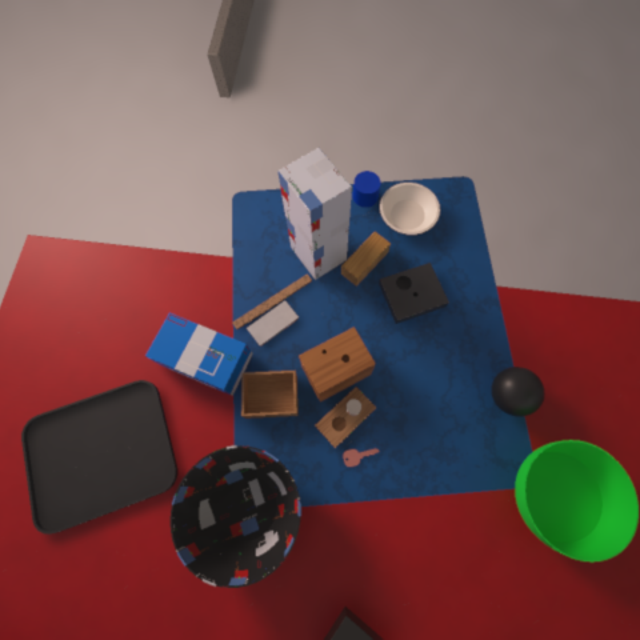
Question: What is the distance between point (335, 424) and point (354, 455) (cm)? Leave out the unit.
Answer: 5

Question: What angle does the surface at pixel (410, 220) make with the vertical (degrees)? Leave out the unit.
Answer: 89

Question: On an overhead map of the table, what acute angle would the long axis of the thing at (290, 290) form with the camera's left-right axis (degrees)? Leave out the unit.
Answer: 35

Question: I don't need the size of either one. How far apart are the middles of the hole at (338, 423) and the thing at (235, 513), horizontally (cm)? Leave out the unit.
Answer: 16

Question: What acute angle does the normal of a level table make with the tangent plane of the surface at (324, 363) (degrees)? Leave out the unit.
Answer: 90

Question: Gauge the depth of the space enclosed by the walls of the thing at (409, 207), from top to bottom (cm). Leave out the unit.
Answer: 2

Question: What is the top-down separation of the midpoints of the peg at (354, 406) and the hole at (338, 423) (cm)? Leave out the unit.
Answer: 3

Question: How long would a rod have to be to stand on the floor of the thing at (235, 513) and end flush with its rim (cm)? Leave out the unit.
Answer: 7

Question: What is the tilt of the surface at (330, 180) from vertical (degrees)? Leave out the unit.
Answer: 90

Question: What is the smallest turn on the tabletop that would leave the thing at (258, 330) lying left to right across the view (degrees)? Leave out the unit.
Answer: 38

